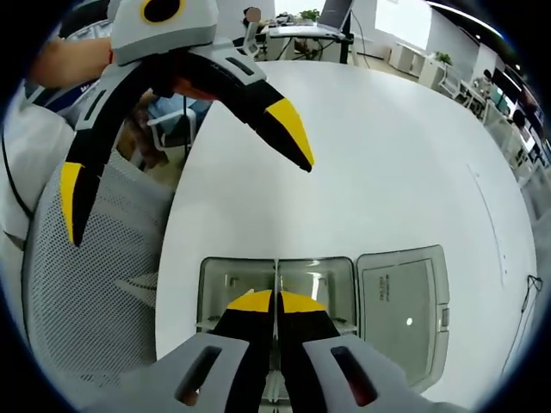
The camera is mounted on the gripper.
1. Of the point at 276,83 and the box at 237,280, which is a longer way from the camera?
The point at 276,83
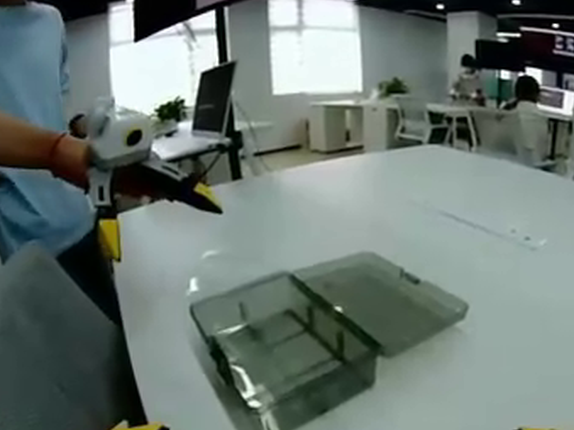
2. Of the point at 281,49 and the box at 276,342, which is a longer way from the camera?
The point at 281,49
